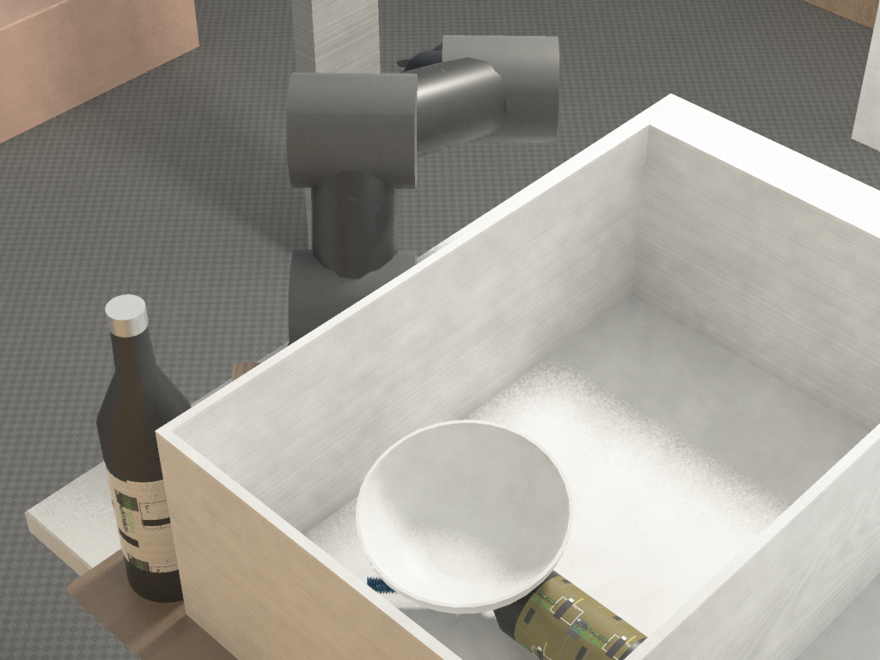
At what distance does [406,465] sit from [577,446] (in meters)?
0.223

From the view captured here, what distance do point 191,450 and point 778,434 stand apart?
60.2 centimetres

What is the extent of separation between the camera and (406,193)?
10.279 ft

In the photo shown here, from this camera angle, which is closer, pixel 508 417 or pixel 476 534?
pixel 476 534

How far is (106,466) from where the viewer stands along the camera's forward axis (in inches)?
49.65

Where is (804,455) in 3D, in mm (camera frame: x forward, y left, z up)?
(1476, -344, -118)

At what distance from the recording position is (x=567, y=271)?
152.7 centimetres

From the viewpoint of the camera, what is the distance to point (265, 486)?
1.322 meters

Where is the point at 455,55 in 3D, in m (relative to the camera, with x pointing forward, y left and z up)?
(1.555, -0.016, 0.273)

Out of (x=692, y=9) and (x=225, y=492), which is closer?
(x=225, y=492)

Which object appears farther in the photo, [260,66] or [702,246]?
[260,66]

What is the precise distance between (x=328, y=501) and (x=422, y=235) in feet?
5.447

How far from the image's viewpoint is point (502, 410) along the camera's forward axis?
1522 millimetres

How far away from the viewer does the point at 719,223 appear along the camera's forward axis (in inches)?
59.28

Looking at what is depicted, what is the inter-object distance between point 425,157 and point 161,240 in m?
0.577

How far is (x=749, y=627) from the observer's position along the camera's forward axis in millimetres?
1172

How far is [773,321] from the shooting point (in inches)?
59.74
